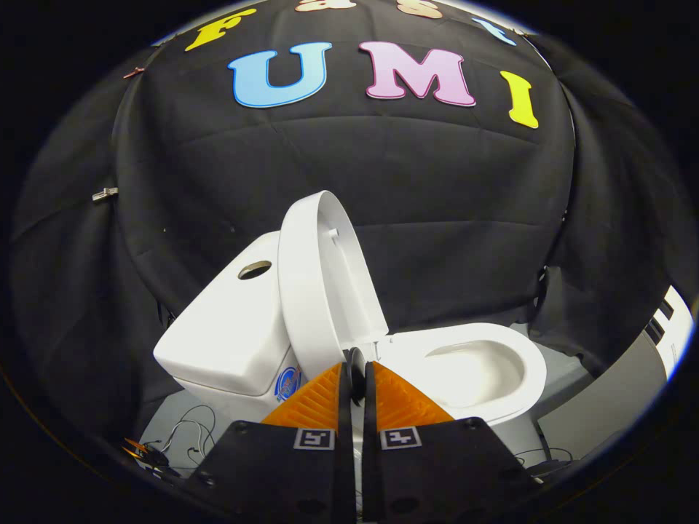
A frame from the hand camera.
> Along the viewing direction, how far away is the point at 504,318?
102.5 cm
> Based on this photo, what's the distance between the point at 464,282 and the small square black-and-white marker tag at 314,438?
95.0 cm
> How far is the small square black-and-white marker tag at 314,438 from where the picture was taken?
6.1 cm
